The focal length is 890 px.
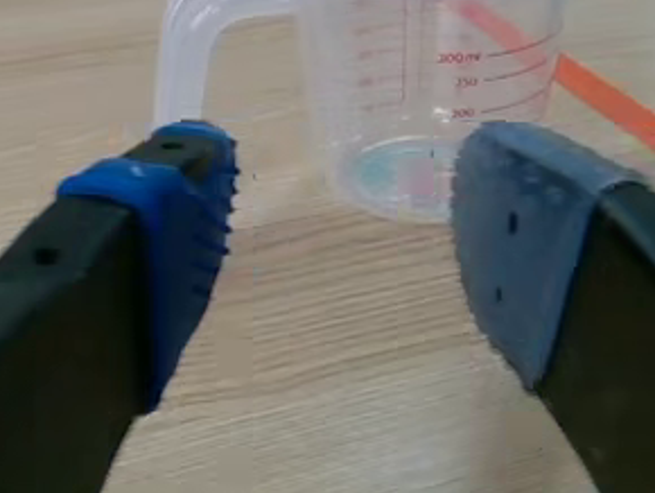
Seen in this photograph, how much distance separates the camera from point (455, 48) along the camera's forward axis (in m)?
0.25

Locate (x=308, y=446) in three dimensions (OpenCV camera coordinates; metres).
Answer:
(-0.005, 0.048, 0.221)

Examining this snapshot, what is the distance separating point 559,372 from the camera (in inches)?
5.14

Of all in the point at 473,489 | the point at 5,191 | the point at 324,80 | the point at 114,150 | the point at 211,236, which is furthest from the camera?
the point at 114,150

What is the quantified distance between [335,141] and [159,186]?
0.17m

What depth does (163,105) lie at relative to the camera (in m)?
0.28

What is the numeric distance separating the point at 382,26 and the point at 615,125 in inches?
5.88

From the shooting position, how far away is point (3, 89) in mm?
394

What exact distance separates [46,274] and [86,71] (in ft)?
1.09

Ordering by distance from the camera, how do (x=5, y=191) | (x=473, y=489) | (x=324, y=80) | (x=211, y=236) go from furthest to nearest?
(x=5, y=191)
(x=324, y=80)
(x=473, y=489)
(x=211, y=236)

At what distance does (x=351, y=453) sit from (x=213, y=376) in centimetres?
4.4

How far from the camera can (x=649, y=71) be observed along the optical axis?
401 millimetres

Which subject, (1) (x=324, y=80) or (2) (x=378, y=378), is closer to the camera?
(2) (x=378, y=378)

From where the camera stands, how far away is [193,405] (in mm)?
232

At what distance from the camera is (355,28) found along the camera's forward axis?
24.8 cm

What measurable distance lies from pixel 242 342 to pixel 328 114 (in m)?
0.08

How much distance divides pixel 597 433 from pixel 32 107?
1.040ft

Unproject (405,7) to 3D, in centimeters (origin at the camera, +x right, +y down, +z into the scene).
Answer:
(2.1, -6.5, 23.8)

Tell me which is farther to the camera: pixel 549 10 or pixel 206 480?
pixel 549 10

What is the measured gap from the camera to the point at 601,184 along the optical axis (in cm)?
12.0

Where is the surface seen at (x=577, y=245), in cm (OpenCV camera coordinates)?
(3.3, 0.0, 12.1)

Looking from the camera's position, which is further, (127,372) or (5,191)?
(5,191)

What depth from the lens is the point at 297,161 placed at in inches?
13.21
